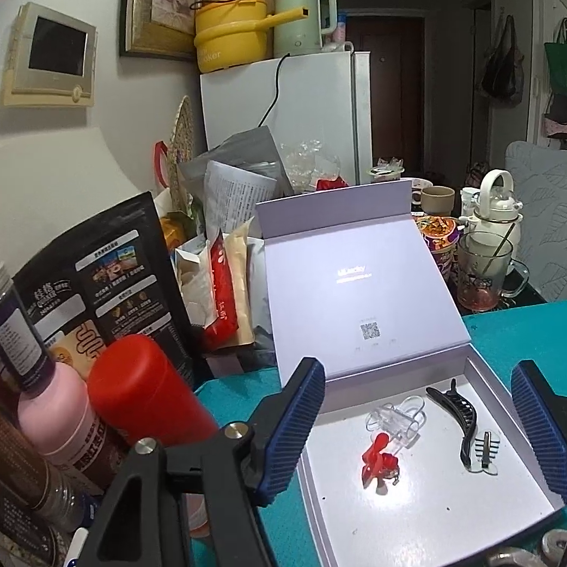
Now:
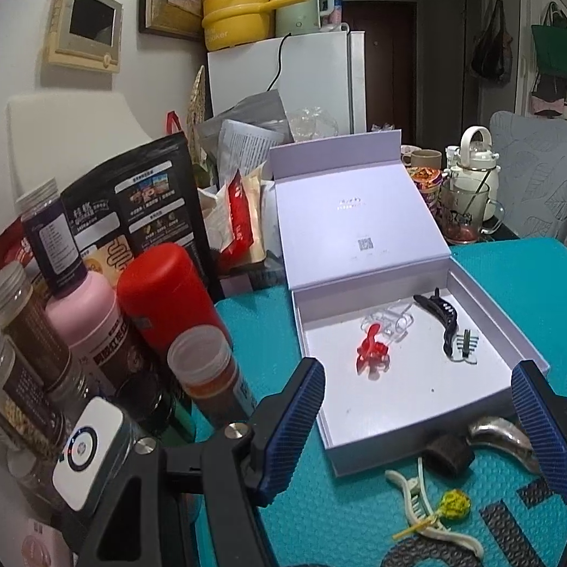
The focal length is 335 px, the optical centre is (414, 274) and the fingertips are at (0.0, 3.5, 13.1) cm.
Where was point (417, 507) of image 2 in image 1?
out of view
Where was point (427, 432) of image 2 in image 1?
out of view
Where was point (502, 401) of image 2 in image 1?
[526, 534]
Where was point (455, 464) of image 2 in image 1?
out of view
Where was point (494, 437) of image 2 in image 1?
out of view
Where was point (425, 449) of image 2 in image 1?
out of view
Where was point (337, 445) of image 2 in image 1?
out of view
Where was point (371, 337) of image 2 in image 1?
[378, 449]
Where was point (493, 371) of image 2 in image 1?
[517, 485]
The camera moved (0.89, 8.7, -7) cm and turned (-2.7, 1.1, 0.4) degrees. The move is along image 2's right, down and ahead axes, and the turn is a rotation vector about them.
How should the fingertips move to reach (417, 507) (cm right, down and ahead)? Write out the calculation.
Same point in image 1: out of view, so can't triangulate
Depth by eye ≈ 23.4 cm
Right of the camera ≈ 0.2 cm
Down from the camera ≈ 19.7 cm
From the fingertips = (right, down, depth) − fingertips = (0.2, 19.7, 23.4) − (0.0, 3.5, 13.1) = (0.2, 16.2, 10.3) cm
Between the fingers? no
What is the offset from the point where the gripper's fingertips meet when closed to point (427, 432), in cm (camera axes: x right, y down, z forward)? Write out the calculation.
Same point in image 1: out of view, so can't triangulate
Depth by eye ≈ 26.8 cm
Right of the camera ≈ 1.2 cm
Down from the camera ≈ 13.7 cm
From the fingertips = (right, down, depth) − fingertips = (1.2, 13.7, 26.8) − (0.0, 3.5, 13.1) = (1.2, 10.2, 13.7) cm
Between the fingers? no
